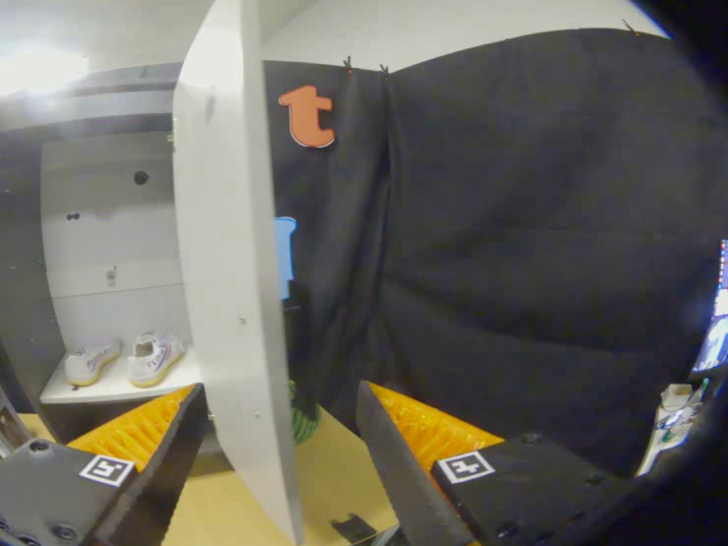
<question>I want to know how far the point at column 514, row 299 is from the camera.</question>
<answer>~71.7 centimeters.</answer>
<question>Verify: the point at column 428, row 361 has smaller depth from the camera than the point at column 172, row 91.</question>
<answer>Nope.</answer>
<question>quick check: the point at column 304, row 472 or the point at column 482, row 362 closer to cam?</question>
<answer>The point at column 304, row 472.</answer>
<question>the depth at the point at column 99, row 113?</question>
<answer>~27.6 centimeters.</answer>
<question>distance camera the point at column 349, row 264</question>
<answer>~87.3 centimeters.</answer>
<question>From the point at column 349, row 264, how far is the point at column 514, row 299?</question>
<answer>~44.3 centimeters.</answer>
